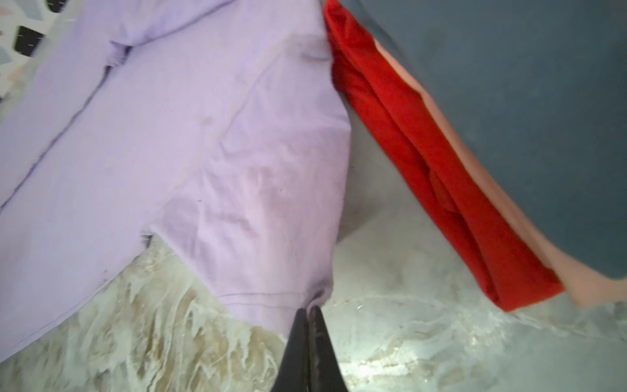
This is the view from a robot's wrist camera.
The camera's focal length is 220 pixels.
[request] What's the distance to the spot at pixel [354, 18] from the camera position (cm)? No need to be exact. Number only.
[reply] 13
[request] depth check: the spot at pixel [87, 253] beyond the spot at pixel [77, 84]?
[reply] no
[request] Tell me the distance between the spot at pixel [155, 204] and the spot at pixel [250, 204]. Use cm. No need to be exact. Number only.
[reply] 13
[request] What's the range from the camera to the spot at pixel [250, 204] (cm)? No need to be exact. Number only.
[reply] 17
[request] Let me check the distance from the spot at pixel [224, 260] to the spot at pixel [87, 253]. Use cm. No need to be exact. Number only.
[reply] 22
